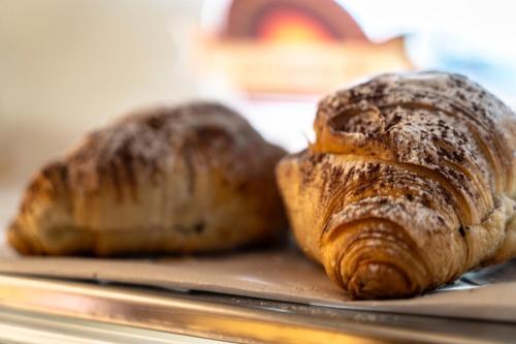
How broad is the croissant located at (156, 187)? approximately 6.7 centimeters
